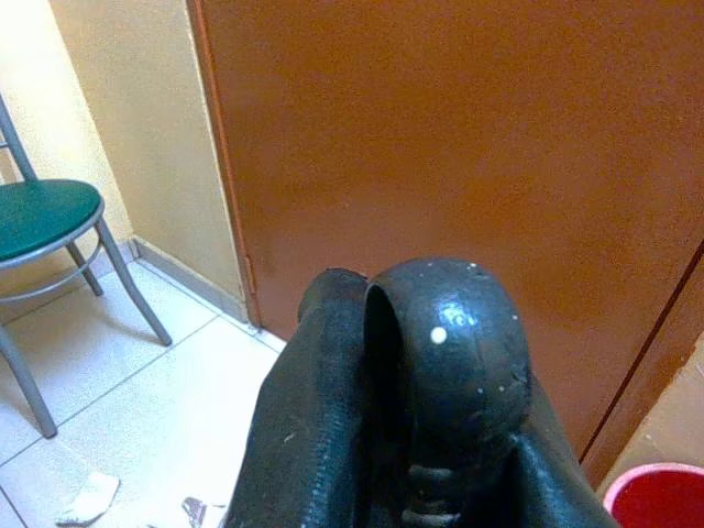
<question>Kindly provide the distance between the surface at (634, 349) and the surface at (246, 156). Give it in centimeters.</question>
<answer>69.6 cm.</answer>
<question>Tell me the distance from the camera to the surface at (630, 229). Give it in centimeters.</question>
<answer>47.7 cm.</answer>
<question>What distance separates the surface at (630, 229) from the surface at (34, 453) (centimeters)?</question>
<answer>109.9 cm.</answer>
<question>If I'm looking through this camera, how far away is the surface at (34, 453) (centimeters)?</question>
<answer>87.3 cm.</answer>
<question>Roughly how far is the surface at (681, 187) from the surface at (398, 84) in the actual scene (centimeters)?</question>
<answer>33.4 cm.</answer>
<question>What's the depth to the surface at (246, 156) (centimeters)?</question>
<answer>84.0 cm.</answer>
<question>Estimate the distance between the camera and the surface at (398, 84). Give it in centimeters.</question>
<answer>56.7 cm.</answer>
